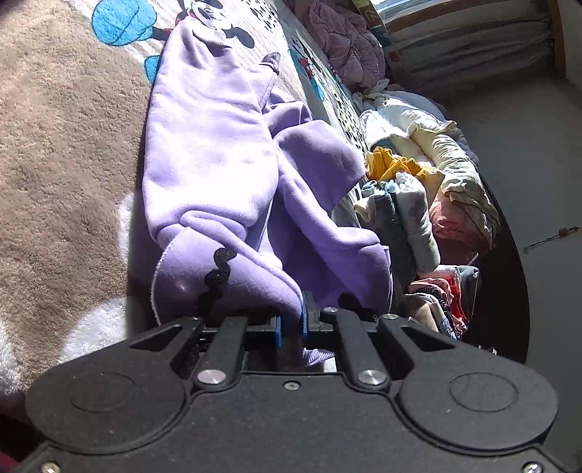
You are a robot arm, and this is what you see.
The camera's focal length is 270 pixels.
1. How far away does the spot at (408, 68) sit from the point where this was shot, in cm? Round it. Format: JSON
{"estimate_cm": 148}
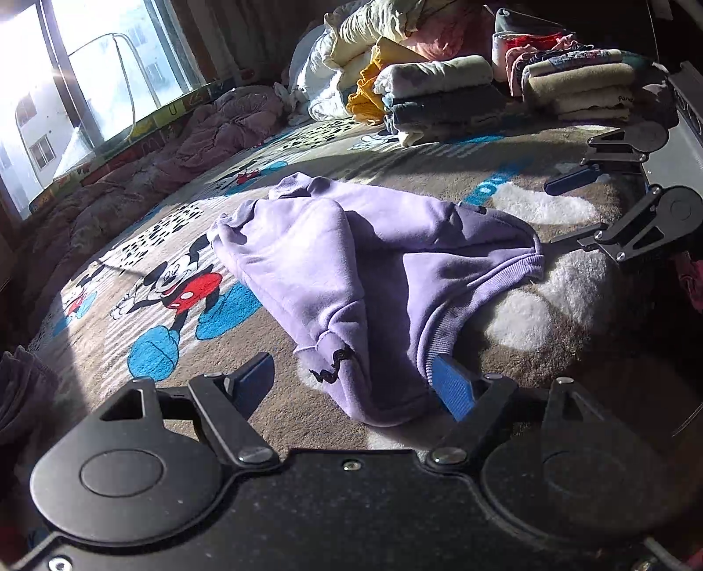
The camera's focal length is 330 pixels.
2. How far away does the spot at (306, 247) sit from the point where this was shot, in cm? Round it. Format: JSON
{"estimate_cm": 29}
